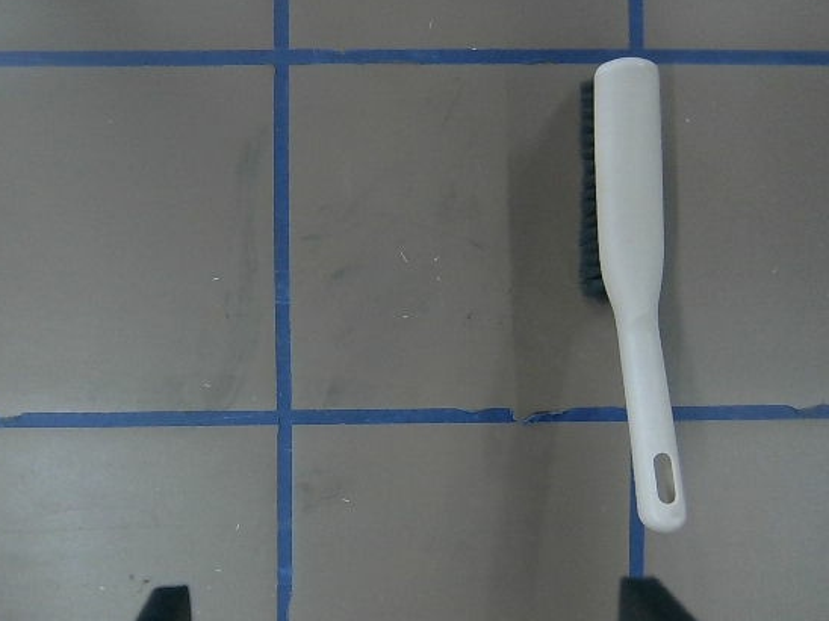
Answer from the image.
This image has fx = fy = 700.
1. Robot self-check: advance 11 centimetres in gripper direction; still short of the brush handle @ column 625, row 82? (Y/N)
Y
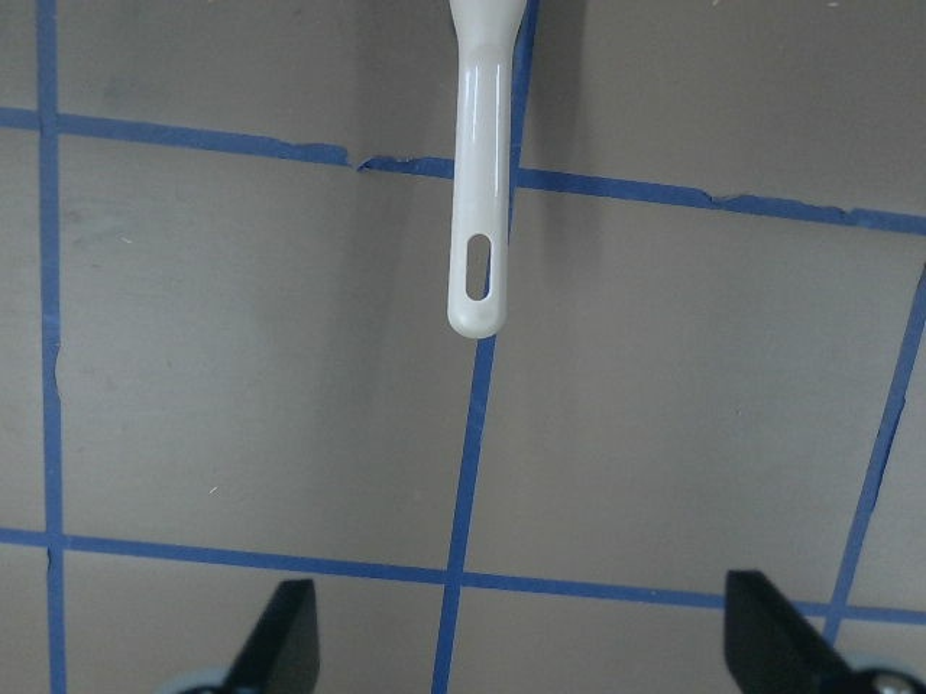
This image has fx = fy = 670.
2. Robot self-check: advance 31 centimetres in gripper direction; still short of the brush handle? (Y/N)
N
